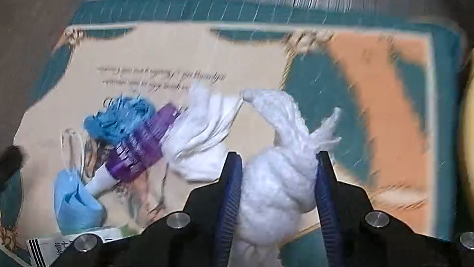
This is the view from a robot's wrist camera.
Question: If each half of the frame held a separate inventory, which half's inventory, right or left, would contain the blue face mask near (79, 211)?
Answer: left

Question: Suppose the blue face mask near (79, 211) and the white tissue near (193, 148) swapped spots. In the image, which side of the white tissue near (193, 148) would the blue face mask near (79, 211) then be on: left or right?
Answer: right

